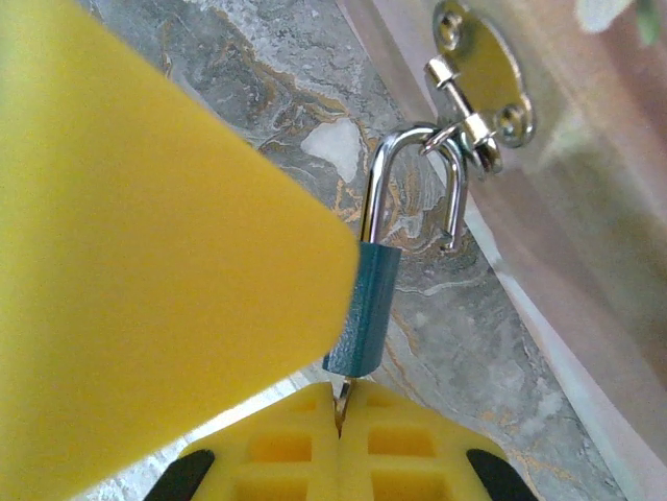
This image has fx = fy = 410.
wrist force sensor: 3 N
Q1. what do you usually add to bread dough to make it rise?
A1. yeast

Q2. Distance from camera: which is greater, the spot at <335, 174> or the spot at <463, 153>?
A2. The spot at <335, 174>.

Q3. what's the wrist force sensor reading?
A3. the wrist force sensor reads 3 n.

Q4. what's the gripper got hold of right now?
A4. a small metal key

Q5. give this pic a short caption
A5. yellow gripper opening a lock

Q6. distance from camera to the key located at <345, 394> (centimetres)?
A6. Approximately 8.2 centimeters.

Q7. What's the depth to the marbled desk located at <262, 116> (centimetres)?
A7. Approximately 13.9 centimeters.

Q8. For this image, is the spot at <376, 62> less than 20 centimeters away from the camera?
A8. Yes.

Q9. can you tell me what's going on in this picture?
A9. a yellow gripper is at the bottom of a teal padlock with its shackle open, which hangs from a metal fitting on a pale pinkish surface above grey marbled stone.

